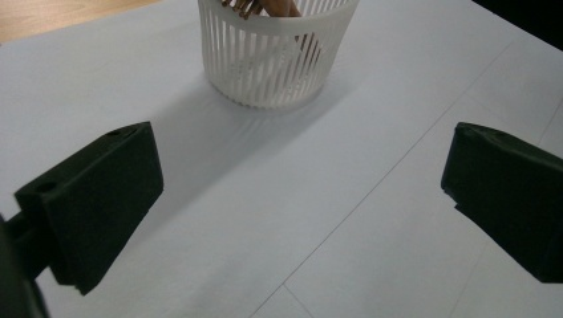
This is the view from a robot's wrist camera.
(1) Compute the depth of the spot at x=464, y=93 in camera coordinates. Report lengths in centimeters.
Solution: 33.4
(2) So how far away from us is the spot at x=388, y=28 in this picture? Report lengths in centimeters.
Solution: 38.1
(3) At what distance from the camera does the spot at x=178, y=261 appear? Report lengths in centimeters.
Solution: 17.9
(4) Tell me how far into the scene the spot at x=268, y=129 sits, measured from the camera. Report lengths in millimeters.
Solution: 250
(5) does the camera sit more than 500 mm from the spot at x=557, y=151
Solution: nope
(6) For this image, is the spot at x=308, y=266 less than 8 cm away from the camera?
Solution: nope
